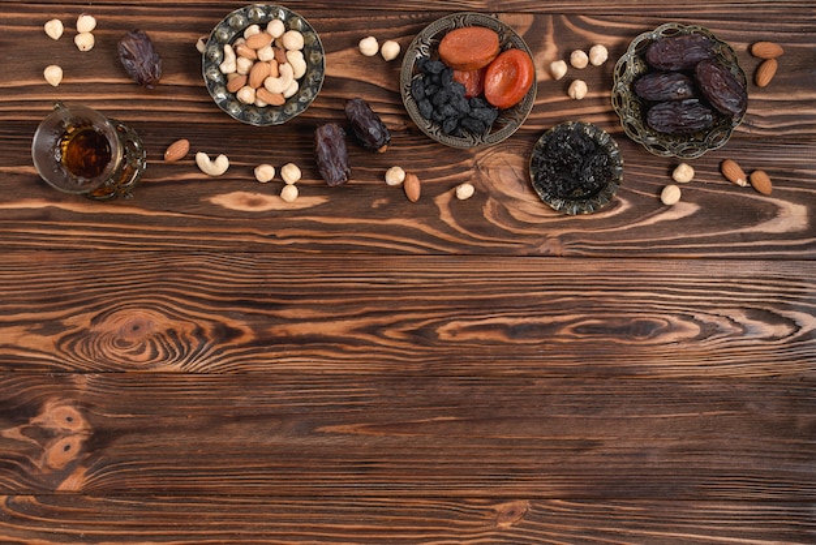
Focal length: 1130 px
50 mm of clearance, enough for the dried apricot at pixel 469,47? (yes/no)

yes

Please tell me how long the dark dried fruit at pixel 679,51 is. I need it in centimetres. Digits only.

5

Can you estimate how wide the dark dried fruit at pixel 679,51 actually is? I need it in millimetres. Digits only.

25

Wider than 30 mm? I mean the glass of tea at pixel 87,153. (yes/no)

yes

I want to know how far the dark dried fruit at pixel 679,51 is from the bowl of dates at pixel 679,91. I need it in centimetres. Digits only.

3

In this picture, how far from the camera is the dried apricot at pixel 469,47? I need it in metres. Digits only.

0.81

